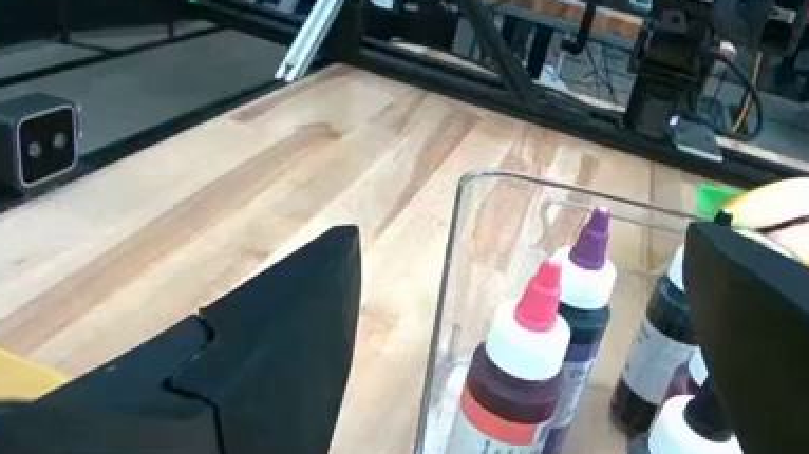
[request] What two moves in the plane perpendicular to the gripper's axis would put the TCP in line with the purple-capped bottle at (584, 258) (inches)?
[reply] Move 1.4 inches to the right and 3.5 inches down.
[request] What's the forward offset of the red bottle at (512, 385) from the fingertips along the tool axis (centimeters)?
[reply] It's 8.5 centimeters.
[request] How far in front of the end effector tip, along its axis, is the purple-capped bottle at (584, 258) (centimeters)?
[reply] Still 15.3 centimeters.
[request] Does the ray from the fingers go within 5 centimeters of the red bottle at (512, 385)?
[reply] No
